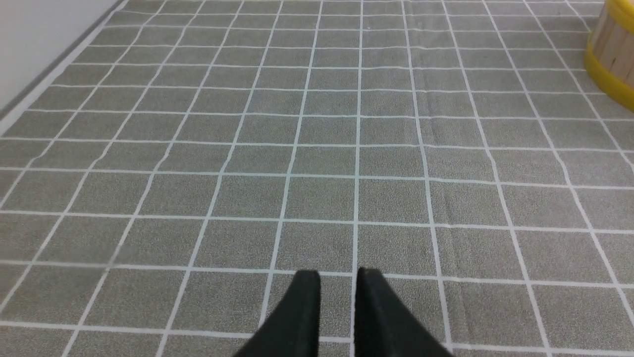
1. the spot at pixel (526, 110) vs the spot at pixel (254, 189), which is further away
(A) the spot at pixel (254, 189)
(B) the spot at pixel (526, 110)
(B)
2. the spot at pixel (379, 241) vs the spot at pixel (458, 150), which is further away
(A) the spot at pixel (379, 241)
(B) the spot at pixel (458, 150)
(B)
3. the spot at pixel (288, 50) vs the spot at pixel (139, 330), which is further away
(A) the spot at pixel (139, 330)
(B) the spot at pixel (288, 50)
(B)
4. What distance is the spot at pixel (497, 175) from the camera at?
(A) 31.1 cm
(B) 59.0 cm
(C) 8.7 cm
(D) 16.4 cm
(A)
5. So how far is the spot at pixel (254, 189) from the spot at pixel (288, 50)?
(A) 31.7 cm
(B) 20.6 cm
(B)
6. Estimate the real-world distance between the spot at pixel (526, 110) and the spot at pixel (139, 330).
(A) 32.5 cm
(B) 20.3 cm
(A)
